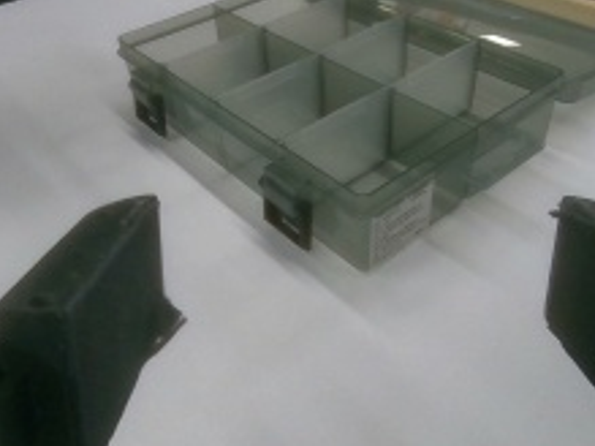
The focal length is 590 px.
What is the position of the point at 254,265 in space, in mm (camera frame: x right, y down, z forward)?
(-18, 17, 246)

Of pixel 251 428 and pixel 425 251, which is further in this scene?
pixel 425 251

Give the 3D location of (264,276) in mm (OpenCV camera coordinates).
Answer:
(-13, 21, 241)

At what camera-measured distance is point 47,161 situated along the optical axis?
311 millimetres

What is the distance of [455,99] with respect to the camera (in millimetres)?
299

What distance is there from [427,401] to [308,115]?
16.2cm

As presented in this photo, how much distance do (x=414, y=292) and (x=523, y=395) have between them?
0.054 metres

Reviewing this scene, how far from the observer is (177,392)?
206 mm

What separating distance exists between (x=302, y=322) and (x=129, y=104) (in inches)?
7.58

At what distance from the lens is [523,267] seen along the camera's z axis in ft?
0.767

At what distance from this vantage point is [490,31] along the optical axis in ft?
1.243

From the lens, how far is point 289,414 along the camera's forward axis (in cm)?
19.7

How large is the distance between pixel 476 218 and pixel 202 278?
0.120m

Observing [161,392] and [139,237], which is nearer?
[139,237]

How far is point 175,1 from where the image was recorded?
45.8 cm

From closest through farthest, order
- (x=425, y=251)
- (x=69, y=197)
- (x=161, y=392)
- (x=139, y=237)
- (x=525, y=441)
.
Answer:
(x=139, y=237), (x=525, y=441), (x=161, y=392), (x=425, y=251), (x=69, y=197)

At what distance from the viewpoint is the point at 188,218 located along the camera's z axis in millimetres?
270

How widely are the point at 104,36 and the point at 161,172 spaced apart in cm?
17.9

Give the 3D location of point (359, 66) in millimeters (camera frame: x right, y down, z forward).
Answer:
(34, -84, 313)

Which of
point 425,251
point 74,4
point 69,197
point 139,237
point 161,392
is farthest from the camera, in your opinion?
point 74,4

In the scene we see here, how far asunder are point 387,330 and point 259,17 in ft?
0.760

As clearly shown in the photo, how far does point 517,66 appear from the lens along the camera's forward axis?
277mm
